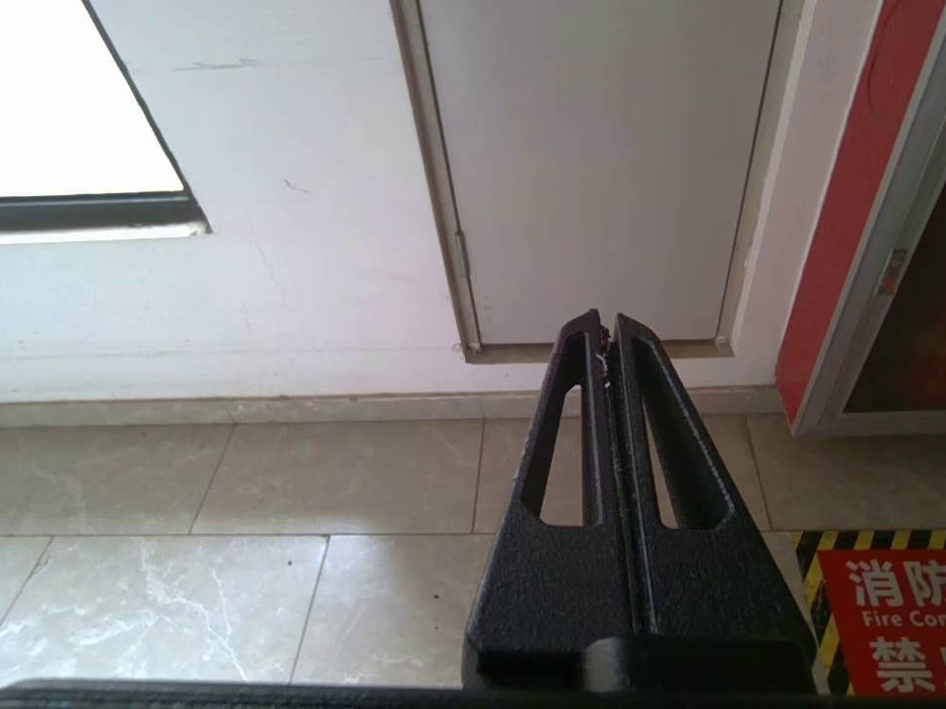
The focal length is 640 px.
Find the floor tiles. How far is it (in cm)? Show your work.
Position in the image: (213, 551)
Opposite edges: (0, 624), (313, 596)
Size in the image = sqrt((313 - 0)^2 + (624 - 596)^2) = 314 px
Real size ≈ 60.6 cm
Distance = focal length * real size / size in the image = 640 * 60.6 / 314 = 123.5 cm
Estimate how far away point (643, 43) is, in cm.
93.2
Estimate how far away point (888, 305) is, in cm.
99.5
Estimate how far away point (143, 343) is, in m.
1.342
